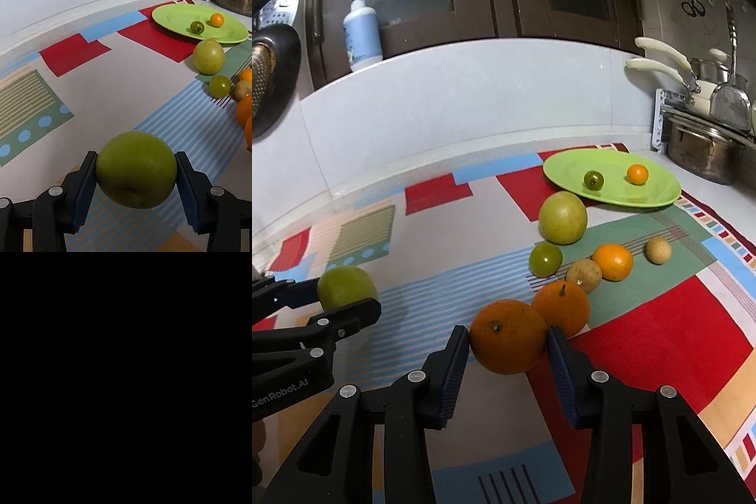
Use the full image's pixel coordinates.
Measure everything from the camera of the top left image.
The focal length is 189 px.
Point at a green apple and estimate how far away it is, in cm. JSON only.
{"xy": [136, 169], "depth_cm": 9.1}
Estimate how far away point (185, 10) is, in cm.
42.3
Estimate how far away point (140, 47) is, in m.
0.312
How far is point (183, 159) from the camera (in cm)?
10.6
